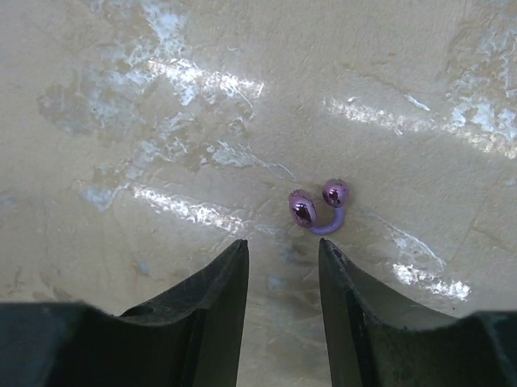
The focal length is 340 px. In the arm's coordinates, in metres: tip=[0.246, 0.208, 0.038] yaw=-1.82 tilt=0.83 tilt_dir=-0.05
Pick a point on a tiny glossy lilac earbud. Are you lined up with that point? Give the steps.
Tiny glossy lilac earbud: at (301, 207)
Spot straight below the gripper: (293, 238)
Error right in the image ~ 0.005 m
Error up in the image ~ 0.016 m
Image right, in the arm's axes = (cos(yaw), sin(yaw)) = (cos(-1.82), sin(-1.82)) = (-0.247, -0.969)
Image up, in the arm's axes = (-sin(yaw), cos(yaw)) = (0.969, -0.247)
Move = error right * image right + error up * image up = 0.005 * (-0.247, -0.969) + 0.016 * (0.969, -0.247) = (0.014, -0.009) m
Target = tip + move = (0.246, 0.208) + (0.014, -0.009) = (0.260, 0.199) m
Length of the move = sqrt(0.014**2 + (-0.009)**2) = 0.017 m
Lined up (within 0.02 m)? 0.017 < 0.02, so yes
